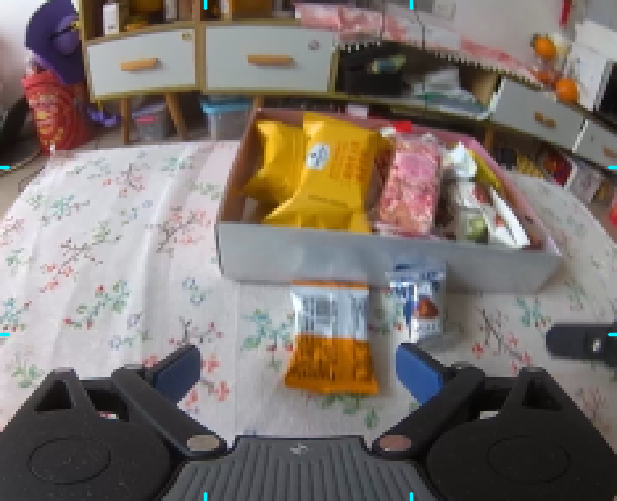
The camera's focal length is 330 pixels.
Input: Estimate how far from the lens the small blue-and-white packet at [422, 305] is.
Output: Estimated at 17.9 centimeters.
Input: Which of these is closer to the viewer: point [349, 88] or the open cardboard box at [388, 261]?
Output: The open cardboard box at [388, 261] is nearer the lens.
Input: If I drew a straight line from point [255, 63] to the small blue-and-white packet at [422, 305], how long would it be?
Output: Around 87.0 centimeters.
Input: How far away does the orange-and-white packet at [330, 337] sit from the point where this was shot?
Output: That's 17.6 centimeters.
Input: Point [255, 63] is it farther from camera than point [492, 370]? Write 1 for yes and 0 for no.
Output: 1
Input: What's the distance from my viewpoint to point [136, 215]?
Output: Close to 25.2 centimeters.
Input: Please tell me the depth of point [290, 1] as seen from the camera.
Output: Point [290, 1] sits about 85.4 centimeters away.
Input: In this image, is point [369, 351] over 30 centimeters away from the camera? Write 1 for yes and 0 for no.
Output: 0
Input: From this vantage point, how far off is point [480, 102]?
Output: I'd say 94.4 centimeters.
